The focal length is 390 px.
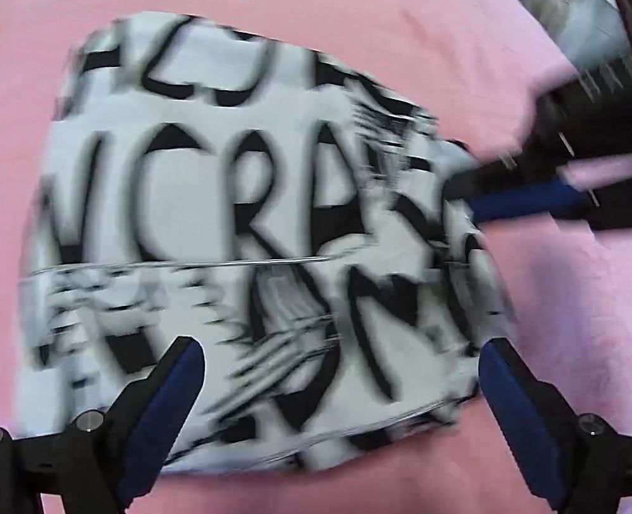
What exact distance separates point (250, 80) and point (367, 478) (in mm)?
268

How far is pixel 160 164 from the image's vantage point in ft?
0.768

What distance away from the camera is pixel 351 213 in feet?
0.817

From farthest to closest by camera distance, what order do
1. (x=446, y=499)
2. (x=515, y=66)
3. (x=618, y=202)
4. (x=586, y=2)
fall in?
(x=586, y=2), (x=515, y=66), (x=446, y=499), (x=618, y=202)

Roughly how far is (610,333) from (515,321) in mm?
110

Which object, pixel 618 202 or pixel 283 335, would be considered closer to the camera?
pixel 618 202

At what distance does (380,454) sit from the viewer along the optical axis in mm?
211

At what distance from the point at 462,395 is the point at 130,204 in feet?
0.762

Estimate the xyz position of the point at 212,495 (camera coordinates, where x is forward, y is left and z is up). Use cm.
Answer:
(19.6, 6.3, -14.2)

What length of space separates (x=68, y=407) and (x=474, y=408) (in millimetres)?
243

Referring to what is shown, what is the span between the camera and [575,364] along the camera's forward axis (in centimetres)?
23.9

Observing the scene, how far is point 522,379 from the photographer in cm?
9.0

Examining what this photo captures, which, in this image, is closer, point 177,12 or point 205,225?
point 205,225

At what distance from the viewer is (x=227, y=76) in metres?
0.244

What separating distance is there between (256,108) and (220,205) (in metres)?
0.071

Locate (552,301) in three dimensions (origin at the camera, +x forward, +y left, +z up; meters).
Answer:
(0.261, -0.182, -0.036)

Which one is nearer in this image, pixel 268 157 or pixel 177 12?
pixel 268 157

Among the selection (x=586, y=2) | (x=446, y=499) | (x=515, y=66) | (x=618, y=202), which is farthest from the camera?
(x=586, y=2)

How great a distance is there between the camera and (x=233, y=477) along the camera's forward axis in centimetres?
20.2

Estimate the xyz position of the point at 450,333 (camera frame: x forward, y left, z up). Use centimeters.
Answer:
(22.6, -8.1, -4.7)

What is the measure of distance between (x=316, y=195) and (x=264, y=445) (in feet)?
0.508

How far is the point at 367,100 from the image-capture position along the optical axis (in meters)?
0.263

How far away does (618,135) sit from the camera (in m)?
0.102
